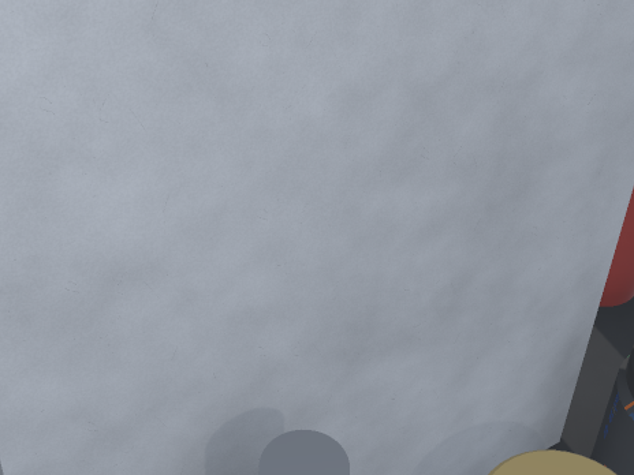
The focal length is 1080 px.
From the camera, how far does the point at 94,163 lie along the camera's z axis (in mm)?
298

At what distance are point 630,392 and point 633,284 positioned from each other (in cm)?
16.8

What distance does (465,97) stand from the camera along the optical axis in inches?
14.63

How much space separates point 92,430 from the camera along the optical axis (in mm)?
368

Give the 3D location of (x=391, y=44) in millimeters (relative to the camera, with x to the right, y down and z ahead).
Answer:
(23, -61, 335)

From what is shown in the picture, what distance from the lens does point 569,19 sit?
378 millimetres

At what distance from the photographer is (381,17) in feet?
1.069

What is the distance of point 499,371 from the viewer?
19.97 inches

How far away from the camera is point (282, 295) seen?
0.381 m

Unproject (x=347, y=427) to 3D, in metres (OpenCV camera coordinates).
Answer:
(0.013, 0.080, 0.460)

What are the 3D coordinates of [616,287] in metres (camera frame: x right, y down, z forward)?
(0.183, 0.030, 0.660)

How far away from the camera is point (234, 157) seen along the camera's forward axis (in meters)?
0.327

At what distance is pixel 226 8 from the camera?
0.291 metres
